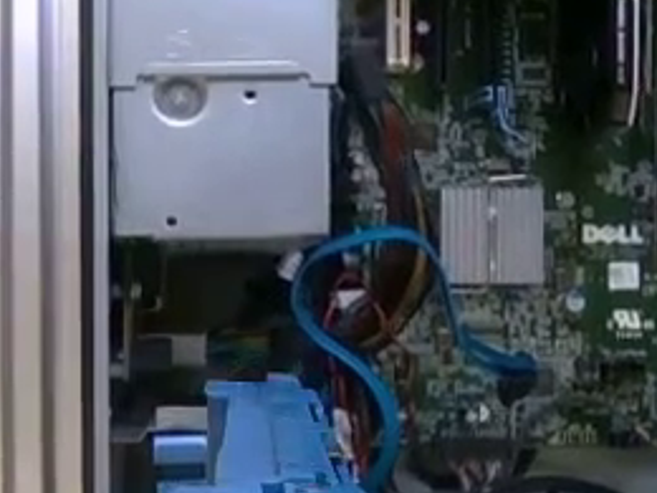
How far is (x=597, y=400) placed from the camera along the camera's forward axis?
1.481 feet

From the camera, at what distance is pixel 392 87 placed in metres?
0.442

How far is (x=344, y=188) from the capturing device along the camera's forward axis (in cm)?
40.7

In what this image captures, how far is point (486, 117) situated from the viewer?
0.449m

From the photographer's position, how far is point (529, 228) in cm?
44.4

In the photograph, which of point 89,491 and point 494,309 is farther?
point 494,309

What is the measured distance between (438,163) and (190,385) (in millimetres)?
162

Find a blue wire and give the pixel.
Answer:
(435,271)

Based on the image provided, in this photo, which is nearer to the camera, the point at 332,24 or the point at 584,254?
the point at 332,24

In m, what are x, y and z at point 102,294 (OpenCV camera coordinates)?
(-0.064, 0.013, 0.278)

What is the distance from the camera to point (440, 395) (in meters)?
0.441

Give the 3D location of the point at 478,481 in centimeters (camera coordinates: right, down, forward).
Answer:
(6.4, 10.1, 43.6)

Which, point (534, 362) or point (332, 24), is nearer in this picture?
point (332, 24)

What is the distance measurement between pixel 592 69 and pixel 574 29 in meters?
0.032

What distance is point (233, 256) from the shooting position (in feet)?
1.387

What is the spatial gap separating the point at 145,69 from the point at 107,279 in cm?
6.0

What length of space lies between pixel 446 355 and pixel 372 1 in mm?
154

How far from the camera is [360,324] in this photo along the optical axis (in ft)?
1.265
